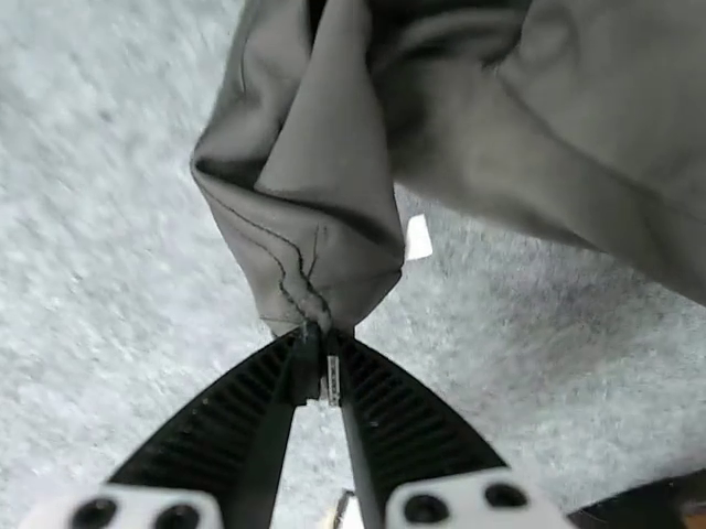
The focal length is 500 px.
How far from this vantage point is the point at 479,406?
252mm

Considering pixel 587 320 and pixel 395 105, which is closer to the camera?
pixel 395 105

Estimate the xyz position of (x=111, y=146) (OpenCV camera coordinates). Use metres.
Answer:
(-0.085, -0.042, 0.189)

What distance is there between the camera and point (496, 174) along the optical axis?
0.179 m

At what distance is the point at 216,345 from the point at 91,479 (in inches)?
4.63

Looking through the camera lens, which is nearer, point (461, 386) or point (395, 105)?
point (395, 105)

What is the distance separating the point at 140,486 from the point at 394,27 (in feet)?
0.474

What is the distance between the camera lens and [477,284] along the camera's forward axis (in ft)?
0.721

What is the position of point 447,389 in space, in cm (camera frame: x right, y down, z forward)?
(5.3, 6.4, 24.7)

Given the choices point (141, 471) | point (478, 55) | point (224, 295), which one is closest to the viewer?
point (141, 471)

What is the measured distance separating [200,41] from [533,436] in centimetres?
23.9

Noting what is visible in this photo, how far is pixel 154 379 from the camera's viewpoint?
0.244 m

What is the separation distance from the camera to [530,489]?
7.5cm

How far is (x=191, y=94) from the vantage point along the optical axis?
181mm

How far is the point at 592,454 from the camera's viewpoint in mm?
264

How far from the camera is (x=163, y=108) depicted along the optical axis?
0.183 m

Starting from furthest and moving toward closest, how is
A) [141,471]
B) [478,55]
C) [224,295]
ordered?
[224,295] → [478,55] → [141,471]

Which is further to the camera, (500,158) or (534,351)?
(534,351)

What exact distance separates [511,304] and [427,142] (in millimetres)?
89

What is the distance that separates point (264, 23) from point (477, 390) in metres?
0.189

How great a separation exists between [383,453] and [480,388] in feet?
0.568

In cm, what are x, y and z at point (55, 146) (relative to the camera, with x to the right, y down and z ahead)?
(-10.6, -4.2, 18.8)

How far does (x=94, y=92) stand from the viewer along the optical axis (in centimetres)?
18.0
